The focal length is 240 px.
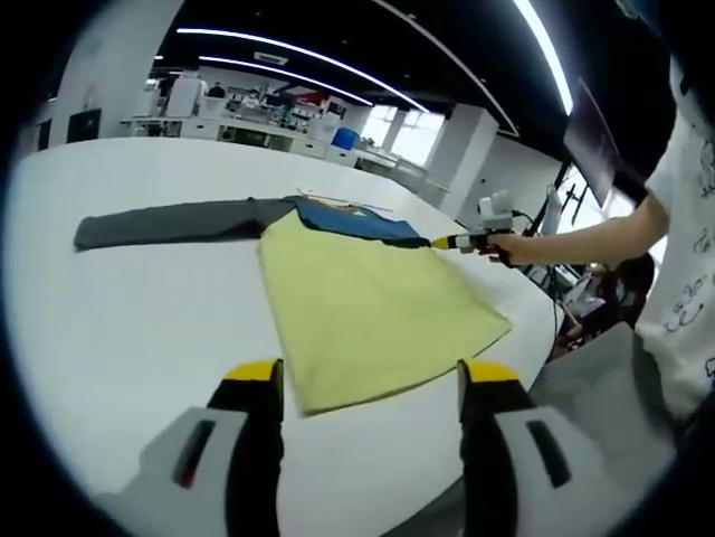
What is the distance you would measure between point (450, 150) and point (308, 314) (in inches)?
191.43

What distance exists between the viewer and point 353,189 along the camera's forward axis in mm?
756

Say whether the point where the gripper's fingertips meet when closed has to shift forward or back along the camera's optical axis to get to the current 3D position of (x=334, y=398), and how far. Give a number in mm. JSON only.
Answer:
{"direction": "forward", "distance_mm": 33}

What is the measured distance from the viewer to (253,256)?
0.874ft

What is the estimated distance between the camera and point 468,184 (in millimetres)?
4392

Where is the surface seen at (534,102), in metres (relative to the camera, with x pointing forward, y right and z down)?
(2.469, 2.749, -2.636)

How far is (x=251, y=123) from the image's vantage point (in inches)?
80.16

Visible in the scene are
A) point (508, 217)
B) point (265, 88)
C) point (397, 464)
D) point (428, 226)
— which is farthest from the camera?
point (265, 88)

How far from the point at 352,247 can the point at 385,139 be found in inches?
264.48

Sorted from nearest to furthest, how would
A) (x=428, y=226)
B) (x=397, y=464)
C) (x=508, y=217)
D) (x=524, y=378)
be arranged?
1. (x=397, y=464)
2. (x=524, y=378)
3. (x=508, y=217)
4. (x=428, y=226)

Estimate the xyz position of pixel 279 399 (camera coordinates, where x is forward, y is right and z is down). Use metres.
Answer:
(0.091, -0.041, 0.064)

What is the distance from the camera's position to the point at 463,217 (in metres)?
5.11

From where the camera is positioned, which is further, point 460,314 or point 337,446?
point 460,314

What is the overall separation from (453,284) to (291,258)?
0.28 meters

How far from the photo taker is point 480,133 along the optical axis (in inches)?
149.81

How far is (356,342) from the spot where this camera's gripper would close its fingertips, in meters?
0.10

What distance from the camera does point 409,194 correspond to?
3.761 feet

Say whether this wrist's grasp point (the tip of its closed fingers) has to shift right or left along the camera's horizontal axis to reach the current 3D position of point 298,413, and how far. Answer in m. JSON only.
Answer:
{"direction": "left", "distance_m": 0.046}

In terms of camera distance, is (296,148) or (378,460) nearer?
(378,460)

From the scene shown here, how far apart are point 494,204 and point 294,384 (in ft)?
1.46

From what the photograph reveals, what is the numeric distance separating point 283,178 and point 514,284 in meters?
0.72

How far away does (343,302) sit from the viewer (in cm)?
25.9

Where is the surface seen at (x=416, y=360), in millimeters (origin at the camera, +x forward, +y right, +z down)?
(223, 49, 100)

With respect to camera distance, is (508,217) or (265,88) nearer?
(508,217)

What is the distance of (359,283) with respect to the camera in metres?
0.30

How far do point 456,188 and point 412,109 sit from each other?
318.3 centimetres

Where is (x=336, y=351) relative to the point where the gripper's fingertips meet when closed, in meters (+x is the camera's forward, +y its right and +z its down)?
(0.074, -0.025, 0.029)
